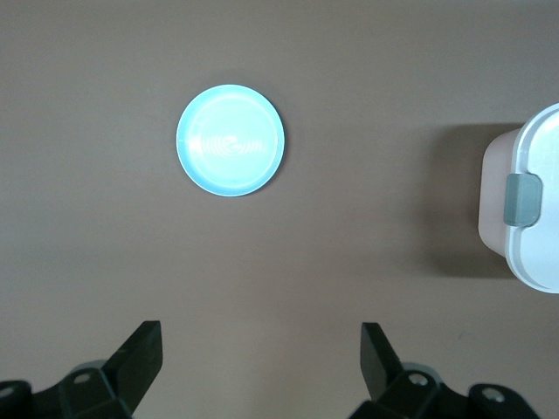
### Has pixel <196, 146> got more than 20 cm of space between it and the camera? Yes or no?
yes

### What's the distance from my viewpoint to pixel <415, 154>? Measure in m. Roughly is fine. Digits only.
0.56

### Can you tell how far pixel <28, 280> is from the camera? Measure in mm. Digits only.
649

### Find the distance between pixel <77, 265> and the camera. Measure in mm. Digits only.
637

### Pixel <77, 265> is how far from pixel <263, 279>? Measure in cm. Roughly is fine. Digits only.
36

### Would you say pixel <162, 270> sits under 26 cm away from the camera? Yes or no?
no

